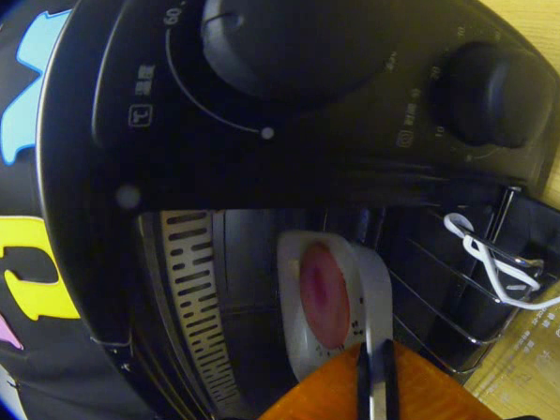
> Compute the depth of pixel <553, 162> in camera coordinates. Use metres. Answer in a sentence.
Looking through the camera, pixel <553, 162> is about 0.104 metres away.
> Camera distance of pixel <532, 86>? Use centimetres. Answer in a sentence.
The estimated depth of pixel <532, 86> from the camera is 5.6 centimetres.
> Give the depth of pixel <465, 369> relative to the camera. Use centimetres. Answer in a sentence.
The camera sees pixel <465, 369> at a depth of 11.8 centimetres.
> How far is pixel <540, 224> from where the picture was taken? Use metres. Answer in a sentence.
The range from the camera to pixel <540, 224> is 0.084 metres.
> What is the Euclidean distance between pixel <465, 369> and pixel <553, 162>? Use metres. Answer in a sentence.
The actual distance between pixel <465, 369> and pixel <553, 162> is close to 0.140 metres.
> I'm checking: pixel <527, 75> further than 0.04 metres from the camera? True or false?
true
